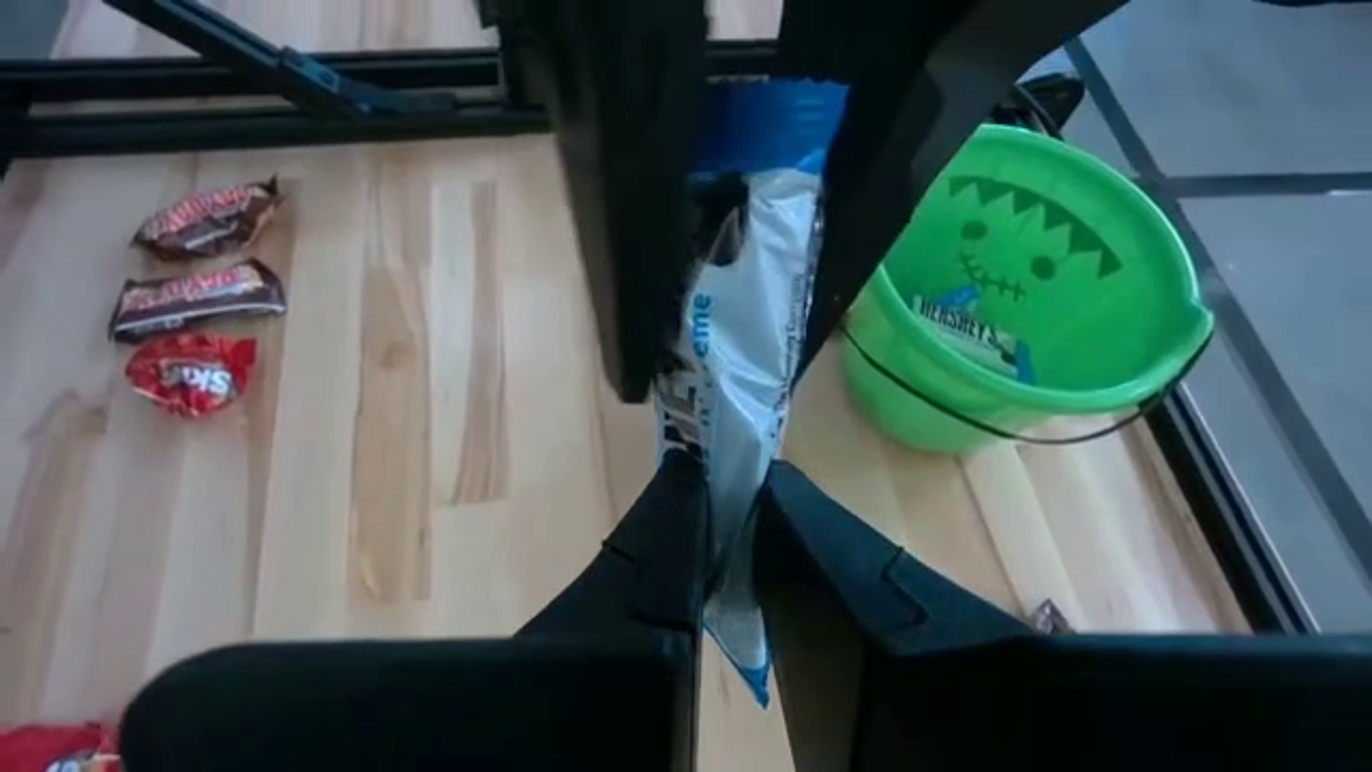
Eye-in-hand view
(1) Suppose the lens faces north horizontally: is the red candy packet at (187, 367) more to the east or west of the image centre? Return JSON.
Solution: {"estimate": "west"}
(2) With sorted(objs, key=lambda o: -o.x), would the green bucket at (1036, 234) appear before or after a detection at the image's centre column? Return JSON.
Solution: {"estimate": "before"}
